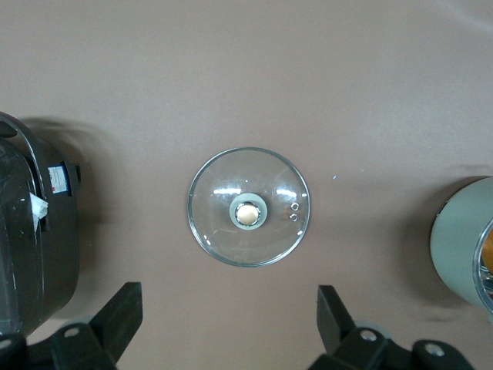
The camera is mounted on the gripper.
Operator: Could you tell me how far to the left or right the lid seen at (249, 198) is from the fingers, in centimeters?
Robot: Right 1.0 cm
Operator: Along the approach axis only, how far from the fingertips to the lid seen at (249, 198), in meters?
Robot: 0.384 m
